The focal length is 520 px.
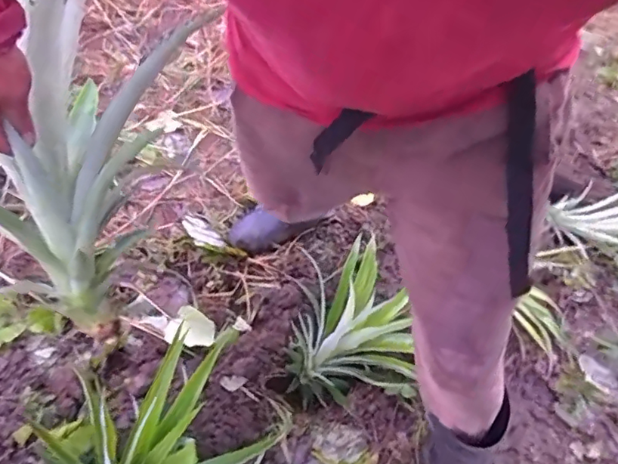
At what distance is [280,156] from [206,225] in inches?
24.78

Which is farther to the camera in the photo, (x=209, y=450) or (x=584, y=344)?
(x=584, y=344)

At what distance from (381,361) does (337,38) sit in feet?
2.702

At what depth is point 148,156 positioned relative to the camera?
1.439 metres

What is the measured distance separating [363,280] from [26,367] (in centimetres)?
67.9

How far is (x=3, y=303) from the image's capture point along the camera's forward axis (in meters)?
1.047

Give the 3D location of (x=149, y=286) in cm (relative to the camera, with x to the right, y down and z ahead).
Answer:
(-36.1, 12.3, 119.2)

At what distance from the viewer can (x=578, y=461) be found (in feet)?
3.560

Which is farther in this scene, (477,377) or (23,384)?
(23,384)

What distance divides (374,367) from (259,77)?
0.757 m

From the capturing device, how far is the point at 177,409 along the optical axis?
0.874 m

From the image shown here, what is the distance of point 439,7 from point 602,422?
118.2 cm

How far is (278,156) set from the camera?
70.9cm

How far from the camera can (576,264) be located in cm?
140.9

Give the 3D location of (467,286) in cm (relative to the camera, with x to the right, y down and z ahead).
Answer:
(17.7, 6.0, 58.6)

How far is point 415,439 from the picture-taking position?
3.482ft

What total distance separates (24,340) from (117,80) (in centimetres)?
87.3

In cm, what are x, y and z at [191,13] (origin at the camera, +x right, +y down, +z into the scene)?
(-41.0, -76.0, 183.0)

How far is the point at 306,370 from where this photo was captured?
1131 millimetres

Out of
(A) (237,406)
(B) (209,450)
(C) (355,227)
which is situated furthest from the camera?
(C) (355,227)

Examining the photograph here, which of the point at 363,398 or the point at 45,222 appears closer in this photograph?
the point at 45,222

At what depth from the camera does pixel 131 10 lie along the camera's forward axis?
1.857 m

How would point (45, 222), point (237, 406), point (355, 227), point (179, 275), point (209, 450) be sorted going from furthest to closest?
point (355, 227), point (179, 275), point (237, 406), point (209, 450), point (45, 222)
